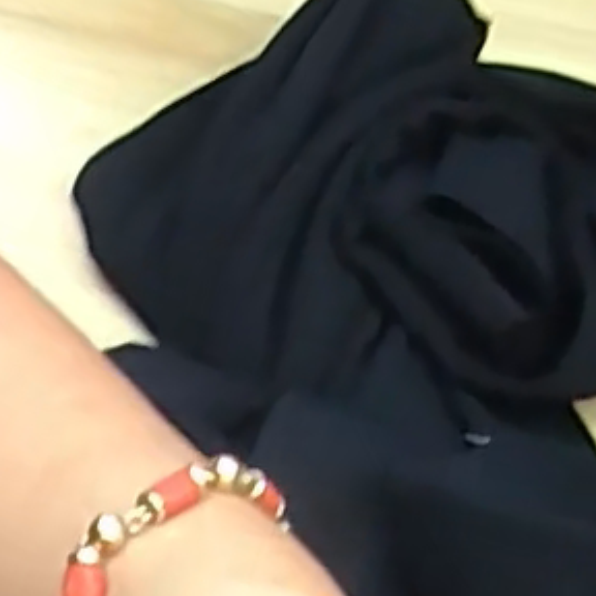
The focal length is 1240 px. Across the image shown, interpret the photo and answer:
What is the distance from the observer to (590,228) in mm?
360

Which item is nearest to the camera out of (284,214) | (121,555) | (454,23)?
(121,555)

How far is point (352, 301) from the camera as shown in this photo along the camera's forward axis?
1.066 feet

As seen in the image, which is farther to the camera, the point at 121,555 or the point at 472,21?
the point at 472,21

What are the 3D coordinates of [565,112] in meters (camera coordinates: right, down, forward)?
(0.077, -0.053, 0.361)

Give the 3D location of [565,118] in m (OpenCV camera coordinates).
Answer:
(0.077, -0.052, 0.360)

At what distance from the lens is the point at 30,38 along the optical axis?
0.439 m

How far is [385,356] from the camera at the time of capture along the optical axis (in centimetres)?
32.0

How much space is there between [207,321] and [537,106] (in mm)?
113

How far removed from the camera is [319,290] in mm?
329

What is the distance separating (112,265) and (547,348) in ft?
0.435

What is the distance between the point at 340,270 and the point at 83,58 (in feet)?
0.518

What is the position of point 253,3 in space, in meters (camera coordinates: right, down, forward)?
(-0.016, -0.107, 0.455)

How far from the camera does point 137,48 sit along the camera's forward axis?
17.29 inches

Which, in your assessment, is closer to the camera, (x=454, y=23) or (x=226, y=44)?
(x=454, y=23)

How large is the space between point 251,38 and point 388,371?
0.170m

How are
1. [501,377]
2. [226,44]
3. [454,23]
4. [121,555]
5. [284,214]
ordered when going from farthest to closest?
[226,44]
[454,23]
[284,214]
[501,377]
[121,555]

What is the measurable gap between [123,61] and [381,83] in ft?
0.391

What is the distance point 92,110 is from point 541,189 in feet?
0.509

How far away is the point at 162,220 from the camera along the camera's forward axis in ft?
1.192

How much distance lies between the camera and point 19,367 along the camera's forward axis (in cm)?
23.3

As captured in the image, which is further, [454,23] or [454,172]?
[454,23]

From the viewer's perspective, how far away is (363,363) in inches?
12.70
